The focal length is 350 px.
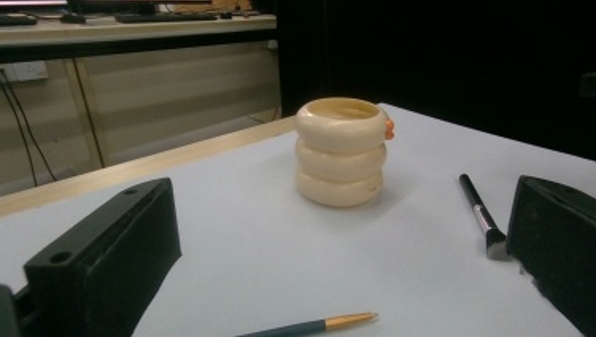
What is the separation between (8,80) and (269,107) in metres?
1.192

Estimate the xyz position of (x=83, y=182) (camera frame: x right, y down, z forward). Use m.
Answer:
(-0.282, 0.018, 0.458)

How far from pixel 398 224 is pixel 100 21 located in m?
1.553

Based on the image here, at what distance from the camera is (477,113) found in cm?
109.4

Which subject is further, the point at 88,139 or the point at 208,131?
the point at 208,131

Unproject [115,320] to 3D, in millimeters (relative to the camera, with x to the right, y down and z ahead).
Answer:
(-34, 28, 65)

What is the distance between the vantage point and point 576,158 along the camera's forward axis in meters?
0.490

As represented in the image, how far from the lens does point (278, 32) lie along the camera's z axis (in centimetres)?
142.8

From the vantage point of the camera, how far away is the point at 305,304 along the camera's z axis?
261 mm

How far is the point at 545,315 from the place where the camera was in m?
0.251

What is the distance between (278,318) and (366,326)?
0.063 metres

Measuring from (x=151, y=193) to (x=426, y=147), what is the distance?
19.72 inches

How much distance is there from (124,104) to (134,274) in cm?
157.3

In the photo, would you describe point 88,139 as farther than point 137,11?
No

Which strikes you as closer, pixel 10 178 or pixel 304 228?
pixel 304 228

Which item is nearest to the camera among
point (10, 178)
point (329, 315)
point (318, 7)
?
point (329, 315)

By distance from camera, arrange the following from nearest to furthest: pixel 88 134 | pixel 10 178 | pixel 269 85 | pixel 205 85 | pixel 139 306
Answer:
pixel 139 306, pixel 10 178, pixel 88 134, pixel 205 85, pixel 269 85

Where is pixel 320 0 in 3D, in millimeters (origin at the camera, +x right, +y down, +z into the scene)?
(99, -738, 1509)

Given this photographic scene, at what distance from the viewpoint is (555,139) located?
35.74 inches

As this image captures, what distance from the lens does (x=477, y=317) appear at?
0.250 metres

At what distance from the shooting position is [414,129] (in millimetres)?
593

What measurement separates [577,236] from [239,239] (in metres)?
0.289

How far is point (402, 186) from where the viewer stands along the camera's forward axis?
1.368ft
